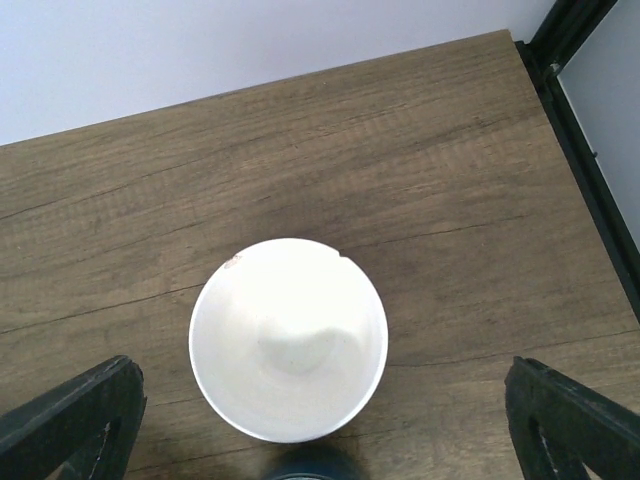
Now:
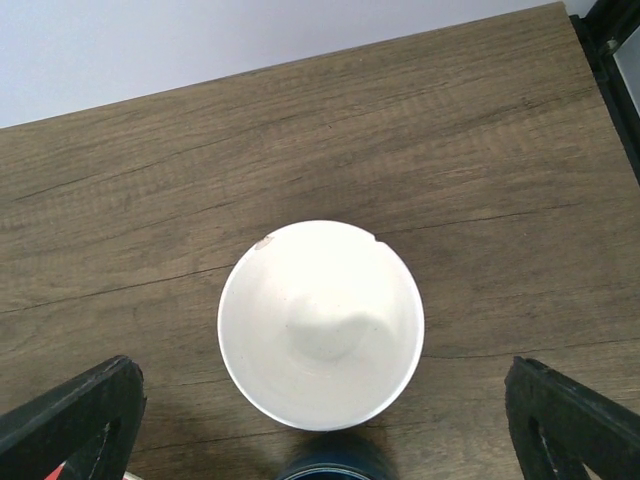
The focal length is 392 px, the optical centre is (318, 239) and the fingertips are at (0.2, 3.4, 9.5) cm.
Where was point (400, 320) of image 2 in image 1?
[366, 331]
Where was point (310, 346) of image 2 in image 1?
[282, 361]
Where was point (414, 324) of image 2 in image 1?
[379, 334]
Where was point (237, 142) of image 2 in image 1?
[206, 163]
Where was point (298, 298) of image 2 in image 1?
[268, 315]
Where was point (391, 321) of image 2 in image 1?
[358, 332]
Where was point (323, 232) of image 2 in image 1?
[289, 249]
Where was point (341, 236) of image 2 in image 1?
[307, 252]
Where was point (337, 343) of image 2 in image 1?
[308, 356]
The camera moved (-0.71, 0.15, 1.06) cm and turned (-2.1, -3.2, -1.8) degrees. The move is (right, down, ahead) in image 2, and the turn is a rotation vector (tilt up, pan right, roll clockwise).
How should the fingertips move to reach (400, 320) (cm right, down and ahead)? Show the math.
Match in image 1: (366, 331)
Lens distortion: small
With the camera's turn undone = (366, 331) rotated by (2.1, 3.2, 1.8) degrees = (385, 318)
Parallax in x = 385 - 400 = -15 px
Pixels from centre = 385 - 318 = 67 px
Depth = (focal length * move right - pixels from centre * move ahead) / parallax = (392 * (-0.71) - 67 * 1.06) / (-15) = (-278.32 - 71.02) / (-15) = -349.34 / (-15) = 23.3 cm
Right of the camera = (x - centre x) * depth / focal length = (400 - 318) * 23.3 / 392 = 4.9 cm
Down from the camera = (y - centre y) * depth / focal length = (320 - 239) * 23.3 / 392 = 4.8 cm
Offset = (right, down, depth) - fingertips = (4.9, 4.8, 23.3) - (0.2, 3.4, 9.5) = (4.7, 1.4, 13.8) cm
Would the fingertips close on that exact spot? no
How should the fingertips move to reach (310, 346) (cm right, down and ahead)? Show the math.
Match in image 1: (282, 361)
Lens distortion: small
With the camera's turn undone = (282, 361) rotated by (2.1, 3.2, 1.8) degrees = (301, 344)
Parallax in x = 301 - 310 = -9 px, too small to triangulate
Estimated depth ~ 26.9 cm
Right of the camera = (x - centre x) * depth / focal length = (310 - 318) * 26.9 / 392 = -0.5 cm
Down from the camera = (y - centre y) * depth / focal length = (346 - 239) * 26.9 / 392 = 7.3 cm
Offset = (right, down, depth) - fingertips = (-0.5, 7.3, 26.9) - (0.2, 3.4, 9.5) = (-0.7, 3.9, 17.4) cm
Would the fingertips close on that exact spot? no
